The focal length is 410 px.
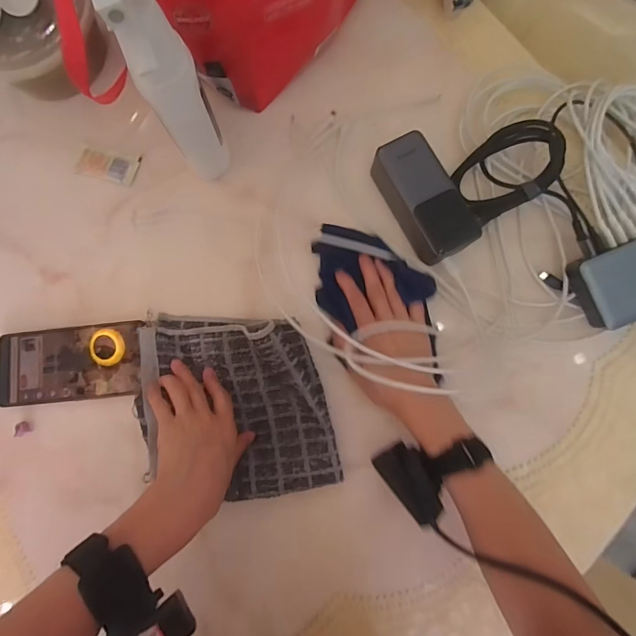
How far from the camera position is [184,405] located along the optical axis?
37.5 centimetres

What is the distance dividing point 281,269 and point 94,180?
24.8 centimetres

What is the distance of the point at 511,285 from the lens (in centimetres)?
44.5

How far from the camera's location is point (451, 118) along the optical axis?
1.489 feet

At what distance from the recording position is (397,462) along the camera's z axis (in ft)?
1.247

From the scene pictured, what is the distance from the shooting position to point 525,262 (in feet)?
1.482

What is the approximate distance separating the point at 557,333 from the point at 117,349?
46.4 cm

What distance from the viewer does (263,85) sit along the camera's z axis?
1.388ft

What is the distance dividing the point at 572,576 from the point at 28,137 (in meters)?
0.691

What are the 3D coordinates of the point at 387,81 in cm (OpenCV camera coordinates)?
(8.1, -28.0, 46.4)

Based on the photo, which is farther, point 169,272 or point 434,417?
point 169,272

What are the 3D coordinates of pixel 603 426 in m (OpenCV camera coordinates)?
(0.282, 0.104, 0.439)

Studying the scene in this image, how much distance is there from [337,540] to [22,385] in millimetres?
373

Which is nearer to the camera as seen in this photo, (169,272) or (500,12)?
(169,272)

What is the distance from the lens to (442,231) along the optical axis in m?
0.404

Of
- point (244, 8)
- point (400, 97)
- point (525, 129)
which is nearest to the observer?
point (244, 8)

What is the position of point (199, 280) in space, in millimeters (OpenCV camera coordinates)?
(-134, -44, 444)

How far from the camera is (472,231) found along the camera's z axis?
1.330 feet

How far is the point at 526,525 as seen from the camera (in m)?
0.347

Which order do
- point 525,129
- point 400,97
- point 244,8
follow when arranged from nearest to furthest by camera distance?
point 244,8
point 525,129
point 400,97

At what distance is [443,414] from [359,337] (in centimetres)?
10.3

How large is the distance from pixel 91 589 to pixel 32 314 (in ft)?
0.982

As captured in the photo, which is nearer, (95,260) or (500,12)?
(95,260)
